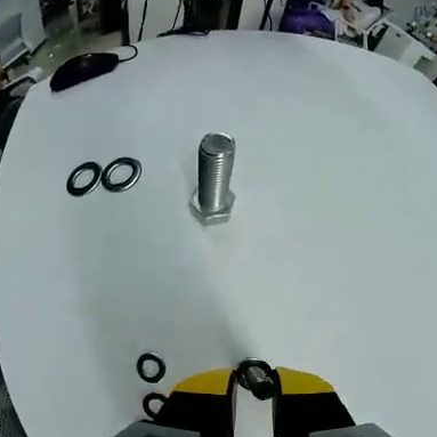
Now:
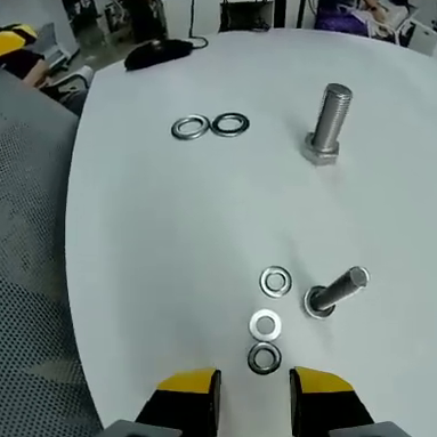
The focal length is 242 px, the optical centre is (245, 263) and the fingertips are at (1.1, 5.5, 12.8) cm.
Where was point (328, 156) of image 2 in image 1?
[217, 216]
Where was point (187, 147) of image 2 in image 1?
[78, 206]
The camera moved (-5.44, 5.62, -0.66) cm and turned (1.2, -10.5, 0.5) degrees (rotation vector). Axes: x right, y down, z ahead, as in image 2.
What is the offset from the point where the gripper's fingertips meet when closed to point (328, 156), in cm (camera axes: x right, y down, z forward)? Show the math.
Same point in image 1: (217, 216)
Lens distortion: too large to triangulate
Estimated depth ≈ 16.9 cm
Right of the camera ≈ 6.5 cm
Down from the camera ≈ -8.4 cm
From the fingertips = (right, down, depth) - fingertips = (6.5, -8.4, 16.9) - (1.1, 5.5, 12.8) = (5.4, -13.9, 4.1) cm
Between the fingers? no
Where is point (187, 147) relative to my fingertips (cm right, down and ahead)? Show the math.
Same point in image 1: (78, 206)
Lens distortion: large, but it mostly cancels out here
With the camera's turn undone = (78, 206) rotated by (-1.2, 10.5, -0.5) degrees = (137, 218)
Parallax in y = 218 - 147 = 71 px
Pixels from centre = 218 - 263 = -45 px
Depth = (focal length · move down - pixels from centre · move ahead) / parallax = (242 · 5.62 - (-45) · (-0.66)) / 71 = (1360.04 - 29.7) / 71 = 1330.34 / 71 = 18.7 cm
Right of the camera ≈ -5.0 cm
Down from the camera ≈ -10.0 cm
From the fingertips = (right, down, depth) - fingertips = (-5.0, -10.0, 18.7) - (1.1, 5.5, 12.8) = (-6.1, -15.5, 5.9) cm
Between the fingers? no
